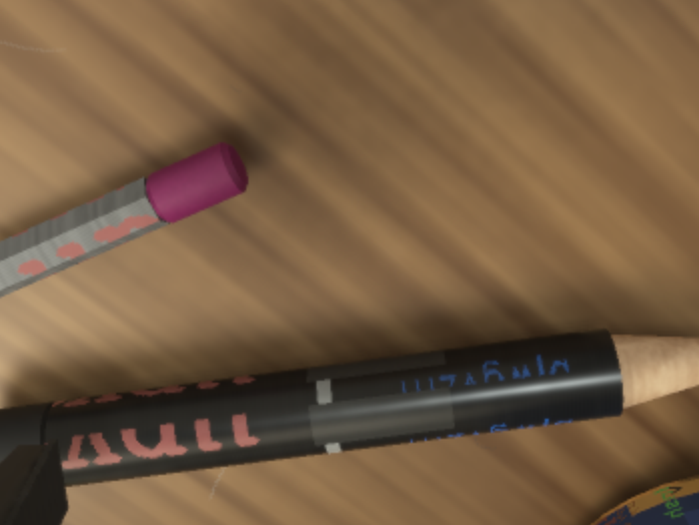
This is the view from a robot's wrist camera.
Question: From where this photo was taken, how far away is the marker @ [361, 403]?
Answer: Around 154 mm.

Question: If I'm looking through this camera, how far away is pixel [113, 187]?
Answer: The depth is 154 mm.

Question: How far is pixel [203, 391] from where the picture was taken?
Answer: Maybe 160 mm.

Question: How much distance separates the camera from pixel [23, 441]?
Answer: It's roughly 159 mm from the lens.

Question: Give me the depth of pixel [417, 13].
Answer: 142 mm from the camera.

